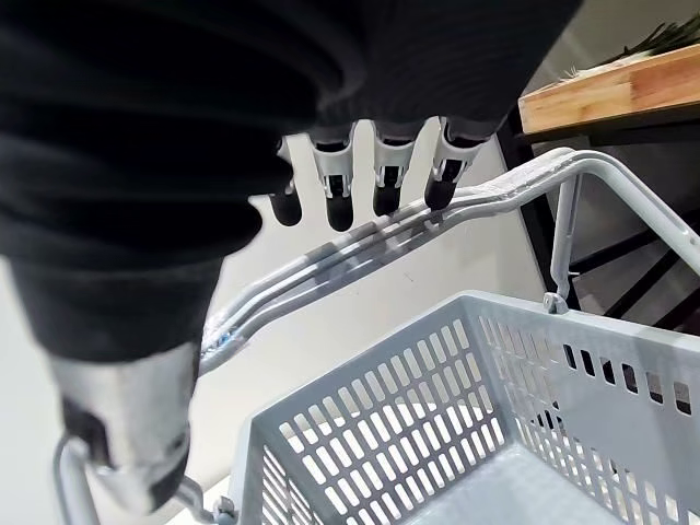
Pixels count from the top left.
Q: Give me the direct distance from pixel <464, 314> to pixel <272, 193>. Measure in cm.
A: About 32 cm
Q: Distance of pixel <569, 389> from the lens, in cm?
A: About 25 cm
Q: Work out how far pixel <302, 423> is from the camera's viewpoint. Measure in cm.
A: About 33 cm
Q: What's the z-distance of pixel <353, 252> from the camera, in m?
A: About 0.17 m
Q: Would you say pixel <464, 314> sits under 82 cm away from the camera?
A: Yes
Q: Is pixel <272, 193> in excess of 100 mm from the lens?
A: No
